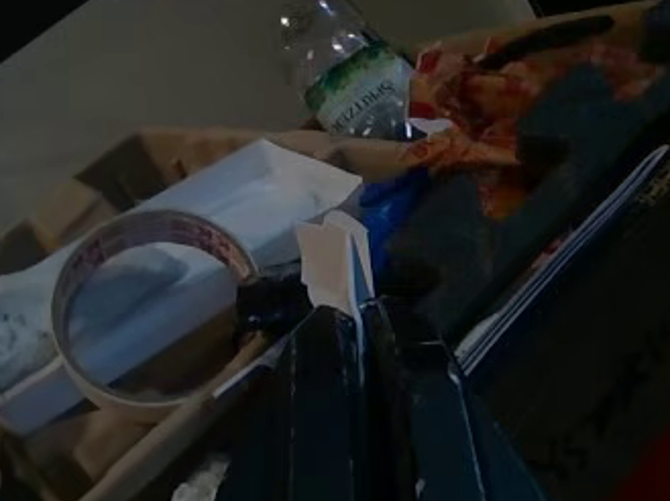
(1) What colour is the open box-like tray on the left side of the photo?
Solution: white
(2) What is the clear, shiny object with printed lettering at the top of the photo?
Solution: bottle
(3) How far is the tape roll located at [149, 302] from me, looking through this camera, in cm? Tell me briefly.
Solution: The tape roll located at [149, 302] sits about 32.4 centimetres away.
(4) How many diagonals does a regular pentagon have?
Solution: five
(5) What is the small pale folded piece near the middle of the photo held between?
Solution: the dark gripper jaws
